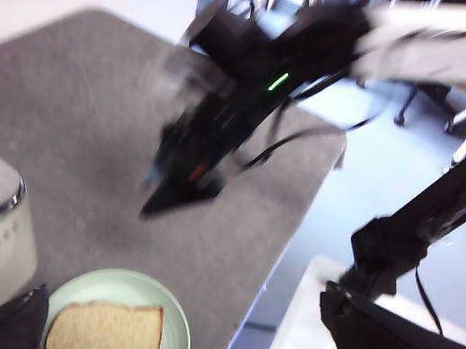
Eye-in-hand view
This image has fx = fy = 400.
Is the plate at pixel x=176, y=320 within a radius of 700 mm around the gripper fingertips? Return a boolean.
True
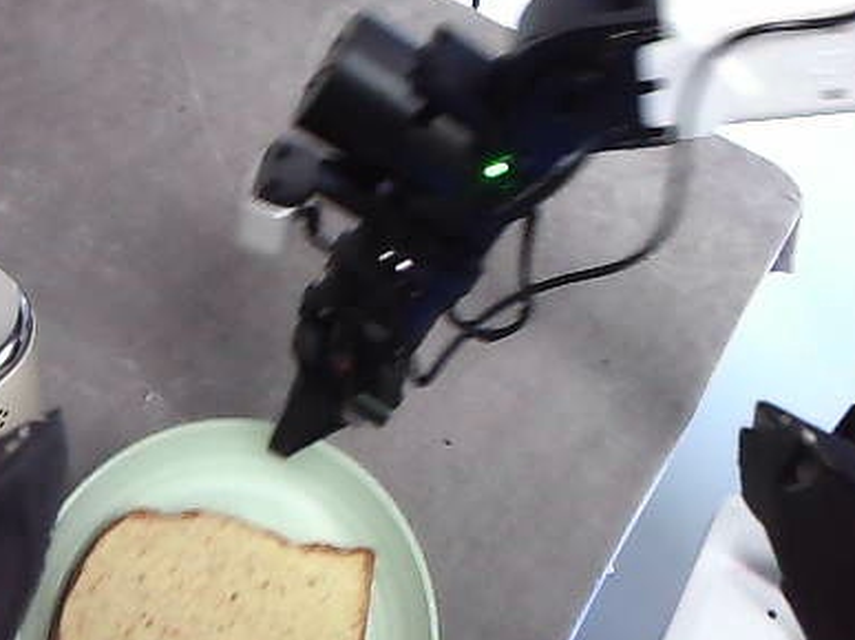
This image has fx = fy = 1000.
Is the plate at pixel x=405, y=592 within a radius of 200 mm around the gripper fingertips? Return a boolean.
False
